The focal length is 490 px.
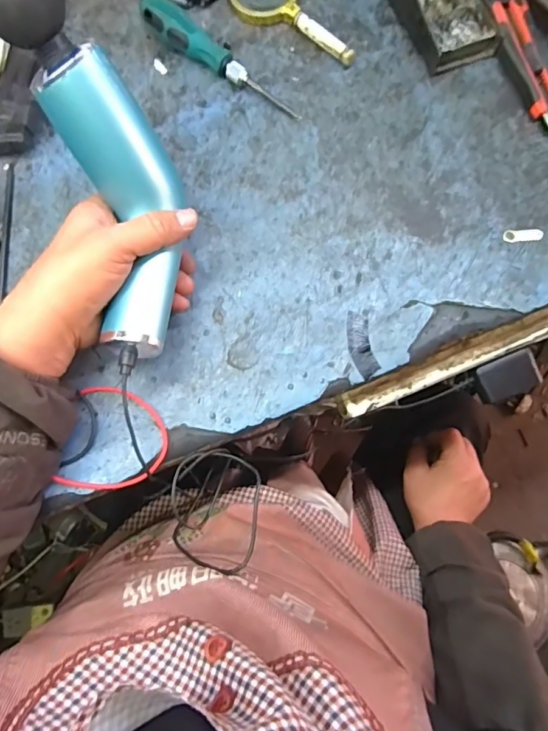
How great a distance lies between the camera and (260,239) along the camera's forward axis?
0.425m

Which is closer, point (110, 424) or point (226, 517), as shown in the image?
point (110, 424)

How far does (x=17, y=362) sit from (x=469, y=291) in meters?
0.352

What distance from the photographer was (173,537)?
41.5cm

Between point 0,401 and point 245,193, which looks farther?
point 245,193

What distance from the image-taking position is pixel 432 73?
471mm

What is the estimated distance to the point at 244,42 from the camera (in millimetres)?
479

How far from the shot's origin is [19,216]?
425 millimetres

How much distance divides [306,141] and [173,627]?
40.6 cm

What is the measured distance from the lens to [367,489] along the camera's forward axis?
627mm

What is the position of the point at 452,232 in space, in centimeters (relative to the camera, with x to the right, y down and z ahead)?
(15.6, -11.6, 43.2)

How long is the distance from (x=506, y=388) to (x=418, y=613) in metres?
0.229

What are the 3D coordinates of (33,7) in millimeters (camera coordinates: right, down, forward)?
(-141, -210, 280)

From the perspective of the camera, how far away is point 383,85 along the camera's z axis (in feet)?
1.541

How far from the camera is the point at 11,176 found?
0.436m

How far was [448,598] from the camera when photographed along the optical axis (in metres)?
0.504

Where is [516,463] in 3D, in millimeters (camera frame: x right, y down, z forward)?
(576, 233, 1183)

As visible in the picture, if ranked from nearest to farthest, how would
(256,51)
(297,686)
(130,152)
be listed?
(297,686) < (130,152) < (256,51)

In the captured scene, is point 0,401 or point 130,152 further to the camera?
point 130,152

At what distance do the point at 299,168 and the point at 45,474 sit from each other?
33.2cm

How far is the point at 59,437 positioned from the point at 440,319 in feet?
1.019

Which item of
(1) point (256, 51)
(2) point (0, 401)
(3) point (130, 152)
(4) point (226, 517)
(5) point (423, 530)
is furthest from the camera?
(5) point (423, 530)

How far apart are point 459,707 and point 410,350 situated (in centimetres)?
32.0
